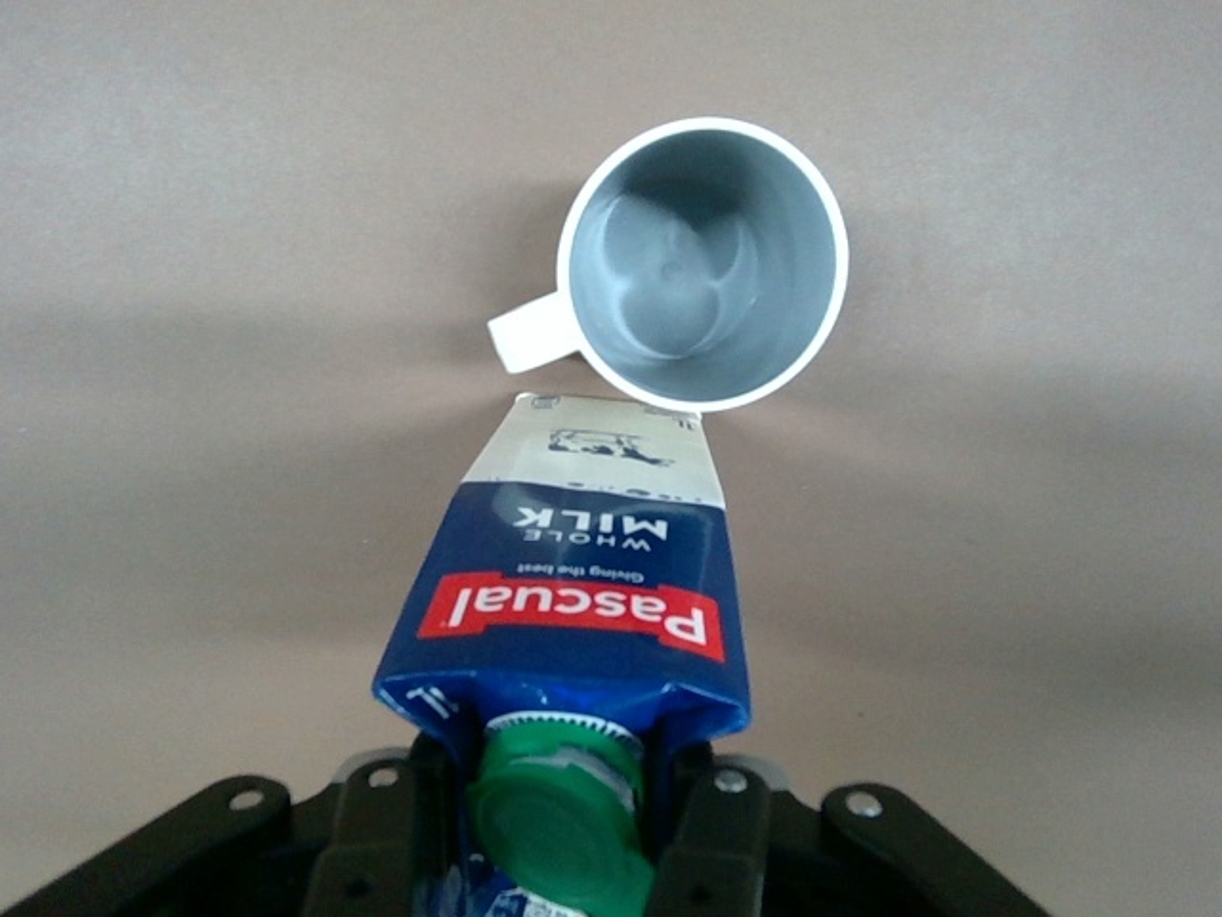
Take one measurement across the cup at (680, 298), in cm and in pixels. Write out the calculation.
Actual size ≈ 8.1 cm
Opposite edges: (620, 389), (786, 142)
Apparent size = √((786 − 620)² + (389 − 142)²) = 298 px
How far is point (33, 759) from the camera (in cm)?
35.2
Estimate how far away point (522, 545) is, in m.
0.151
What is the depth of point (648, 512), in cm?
16.7
